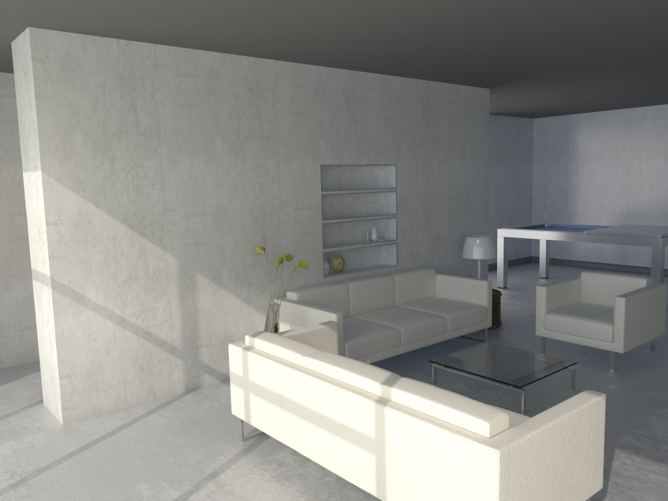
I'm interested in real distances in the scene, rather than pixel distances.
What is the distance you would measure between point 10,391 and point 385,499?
3328mm

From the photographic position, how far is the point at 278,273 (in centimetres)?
479

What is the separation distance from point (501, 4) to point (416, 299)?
2954mm

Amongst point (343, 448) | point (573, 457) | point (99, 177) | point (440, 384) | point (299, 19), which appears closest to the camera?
point (573, 457)

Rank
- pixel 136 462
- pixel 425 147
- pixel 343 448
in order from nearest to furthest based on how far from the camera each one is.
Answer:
pixel 343 448 < pixel 136 462 < pixel 425 147

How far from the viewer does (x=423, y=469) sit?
2.30 meters

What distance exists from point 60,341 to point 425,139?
3785 mm

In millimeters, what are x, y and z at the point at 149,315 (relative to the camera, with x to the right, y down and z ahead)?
(-1310, 460, 4099)

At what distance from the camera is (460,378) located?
4449 mm

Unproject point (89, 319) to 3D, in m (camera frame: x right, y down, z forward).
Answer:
(-1.62, 0.46, 3.84)

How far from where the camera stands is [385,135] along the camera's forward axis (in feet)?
17.9

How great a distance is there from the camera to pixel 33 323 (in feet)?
16.8

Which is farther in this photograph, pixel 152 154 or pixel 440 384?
pixel 440 384

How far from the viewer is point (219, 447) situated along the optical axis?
3.40m

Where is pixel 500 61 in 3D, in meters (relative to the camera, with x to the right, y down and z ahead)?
(1.41, -1.60, 4.90)

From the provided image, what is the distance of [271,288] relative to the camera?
475 centimetres

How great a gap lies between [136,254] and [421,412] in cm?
246

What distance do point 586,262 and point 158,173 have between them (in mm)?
7652

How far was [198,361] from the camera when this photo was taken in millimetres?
4375

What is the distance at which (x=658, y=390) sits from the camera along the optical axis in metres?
4.11

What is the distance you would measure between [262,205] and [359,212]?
1.26 meters

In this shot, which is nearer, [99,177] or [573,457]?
[573,457]

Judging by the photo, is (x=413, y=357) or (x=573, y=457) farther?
(x=413, y=357)
